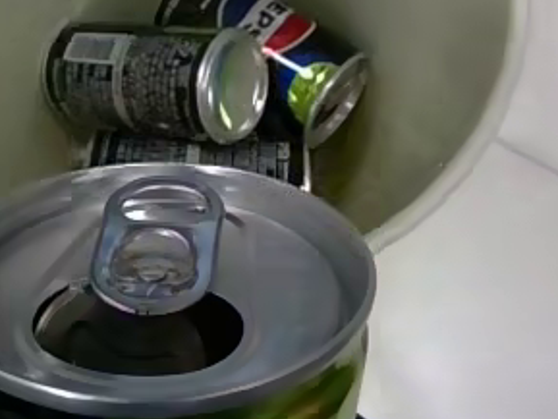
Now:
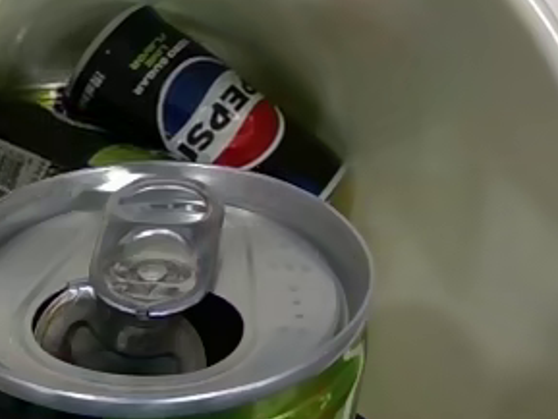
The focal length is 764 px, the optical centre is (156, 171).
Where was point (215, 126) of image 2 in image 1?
[261, 25]
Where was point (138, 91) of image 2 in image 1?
[203, 6]
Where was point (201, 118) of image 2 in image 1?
[250, 21]
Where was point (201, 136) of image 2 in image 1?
[251, 33]
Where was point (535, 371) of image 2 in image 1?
[483, 55]
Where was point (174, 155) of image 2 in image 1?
[230, 47]
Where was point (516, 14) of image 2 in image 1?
out of view
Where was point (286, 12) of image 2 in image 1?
out of view
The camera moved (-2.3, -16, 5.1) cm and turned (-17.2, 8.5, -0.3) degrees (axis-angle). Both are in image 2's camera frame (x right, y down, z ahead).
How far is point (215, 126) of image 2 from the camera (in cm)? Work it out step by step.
In image 1: (261, 25)
Lens distortion: small
Corrected for the turn = (261, 25) rotated by (17.2, -8.5, 0.3) degrees = (153, -233)
Disparity in y = -233 - 126 = -359 px
Pixels from centre = -233 - 171 = -404 px
Depth = (focal length * move down - pixels from centre * move ahead) / disparity = (764 * (-16) - (-404) * 5.1) / (-359) = (-12224 - (-2060.4)) / (-359) = -10163.6 / (-359) = 28.3 cm
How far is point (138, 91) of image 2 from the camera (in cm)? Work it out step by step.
In image 1: (203, 6)
Lens distortion: small
Corrected for the turn = (203, 6) rotated by (17.2, -8.5, 0.3) degrees = (89, -260)
Disparity in y = -260 - 91 = -351 px
Pixels from centre = -260 - 171 = -431 px
Depth = (focal length * move down - pixels from centre * move ahead) / disparity = (764 * (-16) - (-431) * 5.1) / (-351) = (-12224 - (-2198.1)) / (-351) = -10025.9 / (-351) = 28.6 cm
